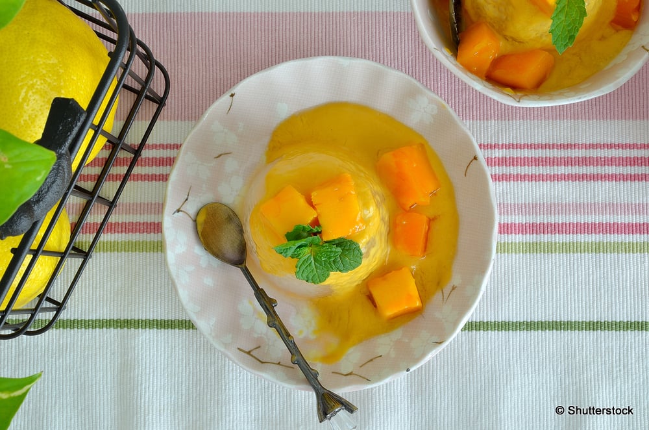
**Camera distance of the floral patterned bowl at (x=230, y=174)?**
0.423 metres

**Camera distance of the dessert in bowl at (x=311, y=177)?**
0.403 metres

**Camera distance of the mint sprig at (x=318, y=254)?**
0.379 metres

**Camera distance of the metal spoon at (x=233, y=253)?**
0.413 metres

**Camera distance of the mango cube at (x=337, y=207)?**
0.383 metres

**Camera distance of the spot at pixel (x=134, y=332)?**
0.440 metres

